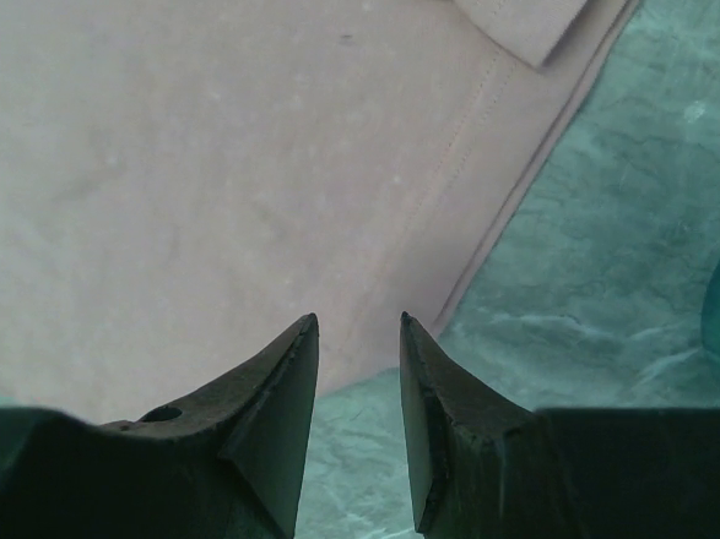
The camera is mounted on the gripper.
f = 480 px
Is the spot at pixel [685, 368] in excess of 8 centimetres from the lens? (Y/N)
Y.
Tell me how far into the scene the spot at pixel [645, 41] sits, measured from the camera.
Approx. 14.4 centimetres.
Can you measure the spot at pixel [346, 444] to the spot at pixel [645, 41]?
Approx. 19.6 centimetres.
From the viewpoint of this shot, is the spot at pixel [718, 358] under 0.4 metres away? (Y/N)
Y.
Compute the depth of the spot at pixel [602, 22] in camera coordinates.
Approx. 14.4 centimetres.
